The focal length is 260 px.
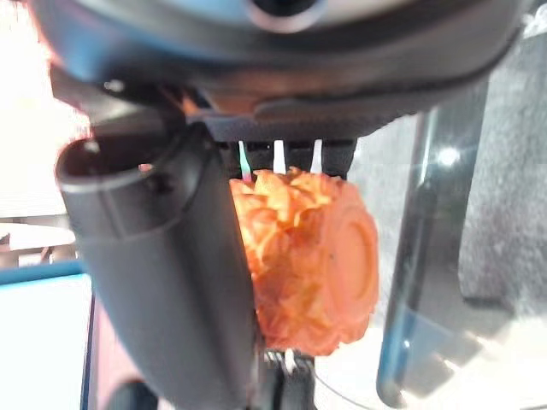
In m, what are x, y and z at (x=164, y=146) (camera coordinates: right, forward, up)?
(-0.020, 0.047, 0.012)

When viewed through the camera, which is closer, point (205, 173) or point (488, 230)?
point (205, 173)

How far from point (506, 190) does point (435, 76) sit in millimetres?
225

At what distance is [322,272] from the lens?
84mm

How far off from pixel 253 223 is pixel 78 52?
0.204 ft

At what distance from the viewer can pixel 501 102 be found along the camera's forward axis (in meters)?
0.20

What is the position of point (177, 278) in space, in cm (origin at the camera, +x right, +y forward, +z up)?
(-1.7, 4.6, -1.2)

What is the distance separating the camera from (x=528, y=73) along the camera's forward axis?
0.19m

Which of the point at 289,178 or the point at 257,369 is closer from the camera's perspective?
the point at 257,369

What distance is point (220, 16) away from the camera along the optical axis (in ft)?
0.12

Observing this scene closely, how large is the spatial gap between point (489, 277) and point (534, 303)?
3.4 cm

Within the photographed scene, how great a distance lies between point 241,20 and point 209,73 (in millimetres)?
11

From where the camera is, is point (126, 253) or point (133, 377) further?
point (133, 377)

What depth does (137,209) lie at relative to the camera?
0.04 m

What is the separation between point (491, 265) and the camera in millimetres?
222

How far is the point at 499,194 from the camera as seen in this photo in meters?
0.21

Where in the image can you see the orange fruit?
[308, 257]

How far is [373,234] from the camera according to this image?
0.10 metres
